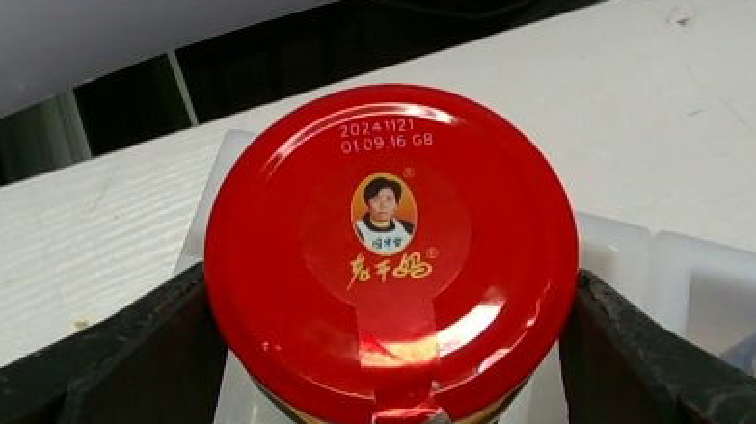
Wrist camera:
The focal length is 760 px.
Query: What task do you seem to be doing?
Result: Gripping or picking up a jar
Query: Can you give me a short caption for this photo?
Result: Red-lidded jar between dark gripper fingers
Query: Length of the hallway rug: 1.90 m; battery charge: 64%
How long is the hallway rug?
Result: 1.90 m
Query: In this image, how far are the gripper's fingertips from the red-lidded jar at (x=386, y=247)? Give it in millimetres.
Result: 22 millimeters
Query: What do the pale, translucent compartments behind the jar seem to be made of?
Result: They seem to be made of translucent plastic.
